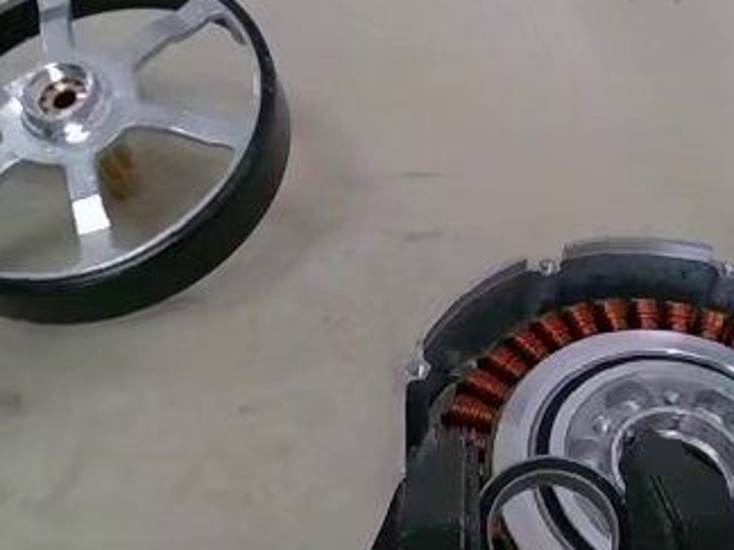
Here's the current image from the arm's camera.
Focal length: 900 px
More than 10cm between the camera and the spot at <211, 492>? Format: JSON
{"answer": true}
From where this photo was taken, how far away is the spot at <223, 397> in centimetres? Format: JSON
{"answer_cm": 17.3}
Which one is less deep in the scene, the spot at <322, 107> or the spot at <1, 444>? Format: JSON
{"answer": "spot at <1, 444>"}
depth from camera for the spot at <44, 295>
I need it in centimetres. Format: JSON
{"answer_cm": 17.5}
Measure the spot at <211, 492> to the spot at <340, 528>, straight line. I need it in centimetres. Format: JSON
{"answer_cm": 2.4}
